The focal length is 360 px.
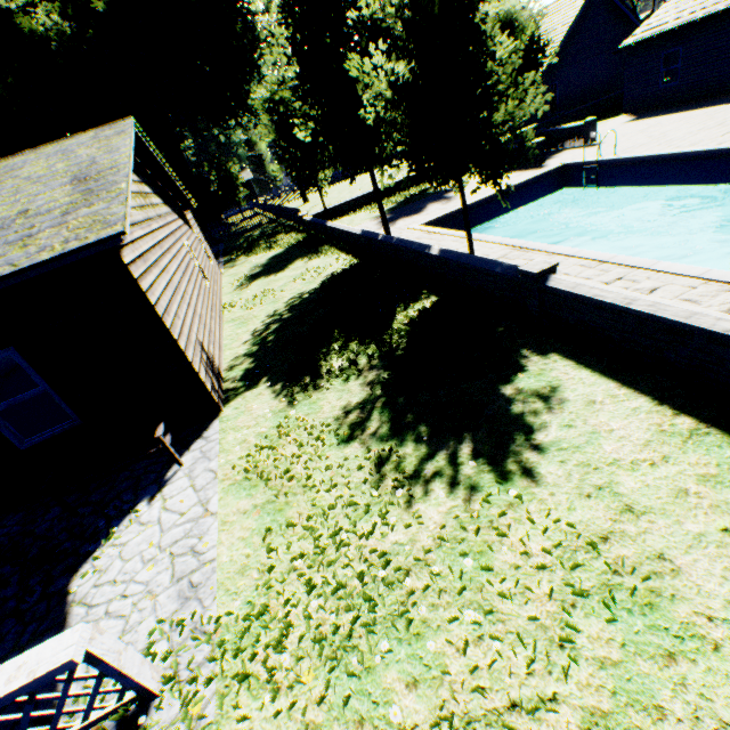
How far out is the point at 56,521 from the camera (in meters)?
5.89

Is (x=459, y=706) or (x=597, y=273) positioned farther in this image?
(x=597, y=273)

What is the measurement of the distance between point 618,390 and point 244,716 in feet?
16.6

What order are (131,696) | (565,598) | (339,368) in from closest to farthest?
1. (565,598)
2. (131,696)
3. (339,368)

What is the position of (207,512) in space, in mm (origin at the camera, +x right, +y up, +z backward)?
(-2161, -2020, -4992)

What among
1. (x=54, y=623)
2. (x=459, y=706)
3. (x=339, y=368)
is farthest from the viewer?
(x=339, y=368)

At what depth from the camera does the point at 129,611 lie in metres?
4.07

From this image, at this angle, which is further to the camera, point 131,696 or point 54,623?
point 54,623

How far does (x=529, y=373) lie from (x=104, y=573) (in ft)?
20.7

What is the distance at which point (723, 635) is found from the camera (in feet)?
8.13

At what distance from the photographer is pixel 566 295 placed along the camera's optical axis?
5.50m

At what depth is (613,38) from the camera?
27.2m

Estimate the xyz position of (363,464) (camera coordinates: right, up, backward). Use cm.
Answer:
(-2, -132, -483)

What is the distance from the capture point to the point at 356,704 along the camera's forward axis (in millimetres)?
2783

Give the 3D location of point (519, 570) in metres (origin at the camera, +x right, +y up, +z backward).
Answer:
(1.35, -1.80, -3.20)

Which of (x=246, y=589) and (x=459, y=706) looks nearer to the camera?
(x=459, y=706)

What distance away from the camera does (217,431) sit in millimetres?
6645

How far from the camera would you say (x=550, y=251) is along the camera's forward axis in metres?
8.59

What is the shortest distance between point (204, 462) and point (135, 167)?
884cm

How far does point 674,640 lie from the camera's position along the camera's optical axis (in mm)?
2533

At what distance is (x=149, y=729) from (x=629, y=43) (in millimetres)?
31722

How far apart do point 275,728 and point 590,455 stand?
377cm

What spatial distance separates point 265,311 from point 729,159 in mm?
14943
